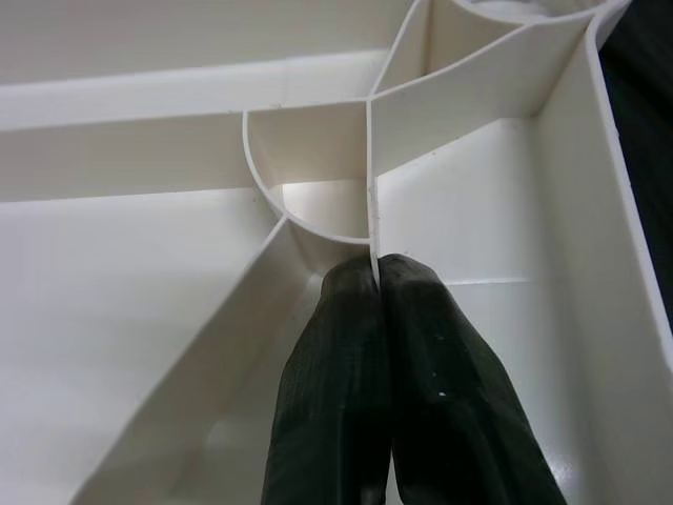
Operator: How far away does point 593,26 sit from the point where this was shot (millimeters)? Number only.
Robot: 104
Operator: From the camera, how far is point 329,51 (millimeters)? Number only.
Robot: 153
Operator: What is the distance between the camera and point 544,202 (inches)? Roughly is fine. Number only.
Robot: 5
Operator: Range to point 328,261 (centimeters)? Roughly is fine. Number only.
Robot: 11
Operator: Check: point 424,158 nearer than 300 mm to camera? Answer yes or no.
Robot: yes
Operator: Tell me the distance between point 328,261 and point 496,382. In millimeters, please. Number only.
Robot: 56
